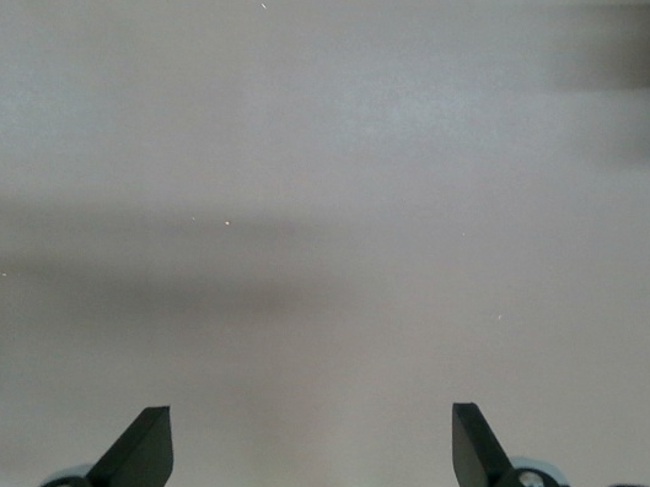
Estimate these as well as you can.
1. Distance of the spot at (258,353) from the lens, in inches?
26.2 in
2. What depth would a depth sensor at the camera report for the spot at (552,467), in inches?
26.9 in
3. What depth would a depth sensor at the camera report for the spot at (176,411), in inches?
27.0 in
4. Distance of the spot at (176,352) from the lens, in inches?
26.4 in
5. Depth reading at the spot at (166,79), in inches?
23.7 in
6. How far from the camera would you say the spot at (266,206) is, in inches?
24.7 in
